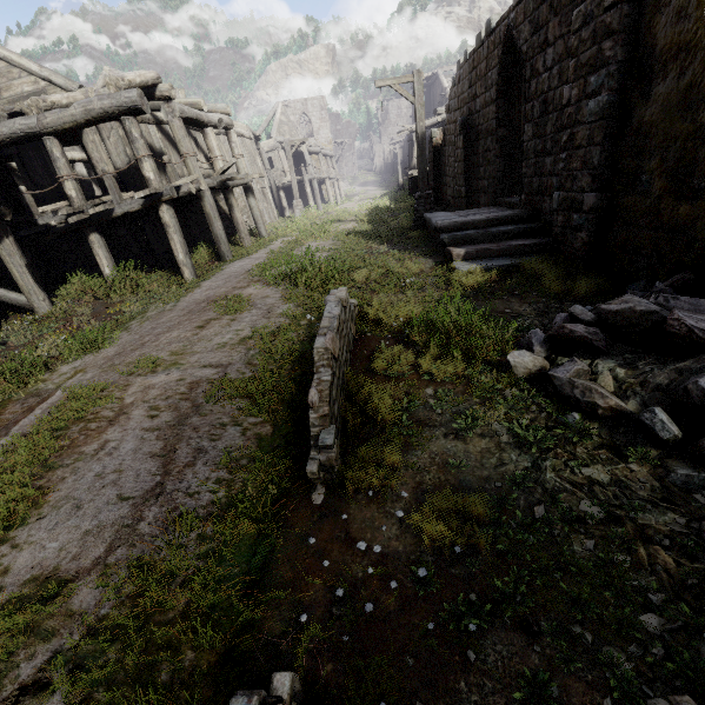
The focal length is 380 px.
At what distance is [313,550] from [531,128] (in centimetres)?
1050

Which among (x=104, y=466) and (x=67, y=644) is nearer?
(x=67, y=644)

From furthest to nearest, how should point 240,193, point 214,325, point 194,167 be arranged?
point 240,193 > point 194,167 > point 214,325

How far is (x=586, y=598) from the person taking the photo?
2.43 metres

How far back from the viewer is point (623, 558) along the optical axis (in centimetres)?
262

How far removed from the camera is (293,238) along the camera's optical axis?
49.6 ft

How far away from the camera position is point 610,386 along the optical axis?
12.9ft

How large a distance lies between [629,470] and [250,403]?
3811 millimetres

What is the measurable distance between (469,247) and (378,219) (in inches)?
387

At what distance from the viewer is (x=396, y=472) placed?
11.8 feet

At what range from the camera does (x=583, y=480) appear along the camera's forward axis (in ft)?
10.6

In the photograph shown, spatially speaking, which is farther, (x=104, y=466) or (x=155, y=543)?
(x=104, y=466)

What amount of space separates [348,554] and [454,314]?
3299 millimetres

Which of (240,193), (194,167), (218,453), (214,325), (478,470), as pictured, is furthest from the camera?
(240,193)

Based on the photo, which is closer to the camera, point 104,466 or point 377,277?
point 104,466

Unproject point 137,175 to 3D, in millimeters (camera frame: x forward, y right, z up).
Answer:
(12572, -7133, 5854)

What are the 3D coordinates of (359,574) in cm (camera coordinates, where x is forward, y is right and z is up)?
(280, 6, -167)

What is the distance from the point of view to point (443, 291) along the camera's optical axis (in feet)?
23.9

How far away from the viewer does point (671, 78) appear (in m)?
5.06

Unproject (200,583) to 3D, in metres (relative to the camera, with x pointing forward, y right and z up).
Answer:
(2.69, -1.09, -1.66)

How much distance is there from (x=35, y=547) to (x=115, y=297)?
9319mm

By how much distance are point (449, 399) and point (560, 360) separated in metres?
1.46

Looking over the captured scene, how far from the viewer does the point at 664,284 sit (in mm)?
5181
